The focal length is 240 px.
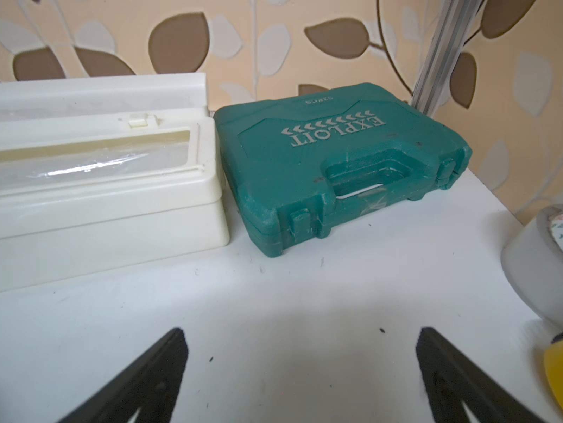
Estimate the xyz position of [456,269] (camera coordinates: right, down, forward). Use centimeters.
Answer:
(15.6, 4.8, 20.0)

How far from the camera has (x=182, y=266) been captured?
21.1cm

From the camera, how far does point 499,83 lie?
0.857 feet

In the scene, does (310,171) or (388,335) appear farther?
(310,171)

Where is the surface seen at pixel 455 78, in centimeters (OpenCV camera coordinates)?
(25.0, -17.8, 32.0)

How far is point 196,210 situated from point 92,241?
7.7cm

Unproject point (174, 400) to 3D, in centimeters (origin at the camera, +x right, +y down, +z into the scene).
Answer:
(-4.0, 6.7, 9.3)

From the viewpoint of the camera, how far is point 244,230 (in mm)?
236

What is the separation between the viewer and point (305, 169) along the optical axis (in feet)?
0.696

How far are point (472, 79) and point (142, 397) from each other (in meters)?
0.427

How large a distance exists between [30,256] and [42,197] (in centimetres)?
5.3

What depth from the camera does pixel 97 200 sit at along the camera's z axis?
0.163 meters

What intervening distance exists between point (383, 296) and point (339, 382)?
2.73 inches

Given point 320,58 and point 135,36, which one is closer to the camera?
point 135,36

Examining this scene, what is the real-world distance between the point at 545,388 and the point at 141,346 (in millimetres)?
264

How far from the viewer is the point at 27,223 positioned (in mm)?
166

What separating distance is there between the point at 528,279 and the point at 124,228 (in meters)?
0.308

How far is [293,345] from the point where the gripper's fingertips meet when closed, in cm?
8.0

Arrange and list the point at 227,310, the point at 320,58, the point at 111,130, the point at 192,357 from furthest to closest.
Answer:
the point at 320,58 → the point at 111,130 → the point at 227,310 → the point at 192,357

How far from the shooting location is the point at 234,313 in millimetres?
182

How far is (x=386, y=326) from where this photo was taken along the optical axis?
0.172 metres

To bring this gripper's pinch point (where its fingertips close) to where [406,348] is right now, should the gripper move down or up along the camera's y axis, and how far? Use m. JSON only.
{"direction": "down", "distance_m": 0.040}

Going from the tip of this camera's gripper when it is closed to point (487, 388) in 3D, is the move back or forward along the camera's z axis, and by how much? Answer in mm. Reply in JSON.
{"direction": "back", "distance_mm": 33}

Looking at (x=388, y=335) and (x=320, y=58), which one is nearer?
(x=388, y=335)

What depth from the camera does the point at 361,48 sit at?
0.396 meters

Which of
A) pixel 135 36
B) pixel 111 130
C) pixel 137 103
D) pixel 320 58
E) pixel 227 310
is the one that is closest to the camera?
pixel 227 310

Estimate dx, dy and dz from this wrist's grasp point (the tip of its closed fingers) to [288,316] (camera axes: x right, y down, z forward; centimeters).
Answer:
(-0.2, 2.5, 8.4)
